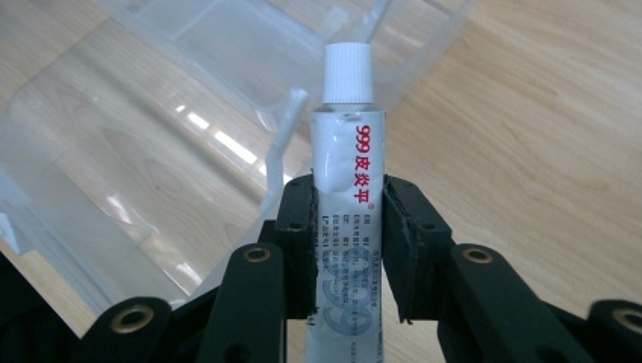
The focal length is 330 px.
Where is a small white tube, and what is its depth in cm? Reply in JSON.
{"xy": [344, 325], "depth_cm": 9.4}
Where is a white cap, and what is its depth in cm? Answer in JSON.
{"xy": [349, 64], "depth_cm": 9.2}
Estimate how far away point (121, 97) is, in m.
0.319
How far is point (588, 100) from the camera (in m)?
0.299
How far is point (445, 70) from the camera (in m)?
0.316
